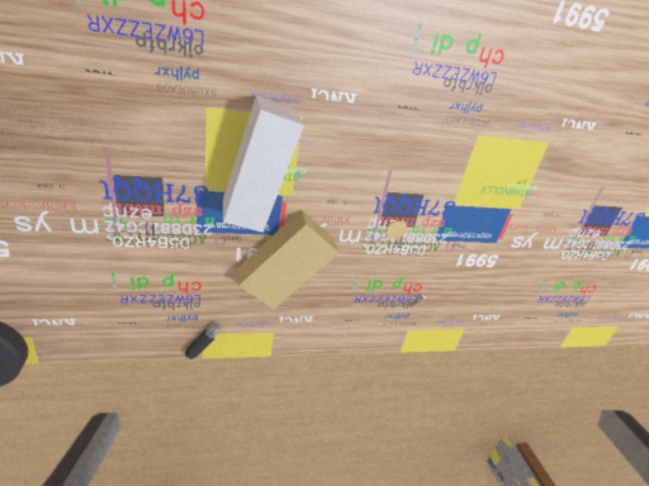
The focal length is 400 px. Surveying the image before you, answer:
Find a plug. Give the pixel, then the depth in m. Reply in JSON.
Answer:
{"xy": [202, 341], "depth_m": 0.443}

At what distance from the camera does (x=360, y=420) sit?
7.194ft

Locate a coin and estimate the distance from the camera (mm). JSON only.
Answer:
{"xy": [396, 229], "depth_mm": 431}

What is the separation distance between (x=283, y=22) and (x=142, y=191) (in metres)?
0.186

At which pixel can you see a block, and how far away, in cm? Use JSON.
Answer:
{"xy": [261, 163], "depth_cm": 31.3}

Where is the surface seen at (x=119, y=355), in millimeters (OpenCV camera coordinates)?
(-231, 126, 447)

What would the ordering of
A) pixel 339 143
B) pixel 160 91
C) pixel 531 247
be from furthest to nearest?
pixel 531 247 → pixel 339 143 → pixel 160 91

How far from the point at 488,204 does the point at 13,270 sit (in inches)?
18.86

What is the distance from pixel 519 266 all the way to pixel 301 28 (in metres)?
0.373

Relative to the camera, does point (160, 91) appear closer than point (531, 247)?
Yes

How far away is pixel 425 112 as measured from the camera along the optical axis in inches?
14.57

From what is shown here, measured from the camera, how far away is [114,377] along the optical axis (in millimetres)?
1675

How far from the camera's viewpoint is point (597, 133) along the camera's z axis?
42.1cm

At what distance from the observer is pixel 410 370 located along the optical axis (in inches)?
80.53

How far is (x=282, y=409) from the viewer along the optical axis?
2009mm

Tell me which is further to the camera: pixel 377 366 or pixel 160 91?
pixel 377 366

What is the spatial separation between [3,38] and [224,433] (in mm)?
2083

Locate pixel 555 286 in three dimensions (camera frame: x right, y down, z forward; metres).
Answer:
(0.299, 0.056, 0.534)

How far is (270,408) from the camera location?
6.515 ft

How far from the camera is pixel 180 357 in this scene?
0.468 meters
